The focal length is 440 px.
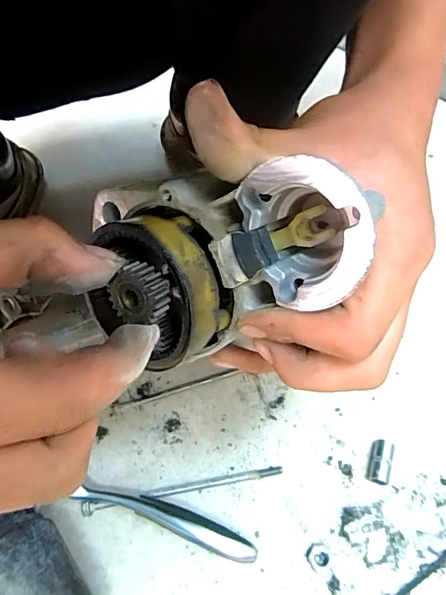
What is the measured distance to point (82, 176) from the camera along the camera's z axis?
17.73 inches

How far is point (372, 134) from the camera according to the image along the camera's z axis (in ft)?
0.55

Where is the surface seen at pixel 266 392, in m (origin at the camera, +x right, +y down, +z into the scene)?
(0.031, 0.067, 0.314)

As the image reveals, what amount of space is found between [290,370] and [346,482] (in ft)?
0.51

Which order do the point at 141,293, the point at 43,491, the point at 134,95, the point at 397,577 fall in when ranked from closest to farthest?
the point at 43,491 < the point at 141,293 < the point at 397,577 < the point at 134,95

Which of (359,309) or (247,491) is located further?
(247,491)

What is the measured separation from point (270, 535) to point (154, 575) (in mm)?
72

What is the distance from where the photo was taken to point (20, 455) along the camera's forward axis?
11.5 centimetres

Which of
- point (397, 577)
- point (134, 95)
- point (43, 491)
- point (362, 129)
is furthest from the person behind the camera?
point (134, 95)

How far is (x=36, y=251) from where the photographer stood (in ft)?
0.42

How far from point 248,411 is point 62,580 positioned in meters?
0.14

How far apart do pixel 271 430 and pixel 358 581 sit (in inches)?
3.79

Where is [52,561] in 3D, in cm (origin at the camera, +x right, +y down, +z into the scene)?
(-8.8, 13.6, 23.0)

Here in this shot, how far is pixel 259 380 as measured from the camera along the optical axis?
31.9cm

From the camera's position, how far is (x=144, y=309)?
145 millimetres

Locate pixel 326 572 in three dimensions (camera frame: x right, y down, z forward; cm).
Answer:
(5.9, 15.7, 25.3)

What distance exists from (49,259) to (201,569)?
0.708 ft

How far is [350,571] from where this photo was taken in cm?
25.4

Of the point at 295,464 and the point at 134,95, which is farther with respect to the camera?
the point at 134,95

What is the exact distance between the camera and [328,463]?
0.940 ft

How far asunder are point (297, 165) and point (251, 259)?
37 mm

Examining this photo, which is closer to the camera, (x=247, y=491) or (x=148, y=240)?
(x=148, y=240)

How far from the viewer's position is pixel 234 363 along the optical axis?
0.643 ft
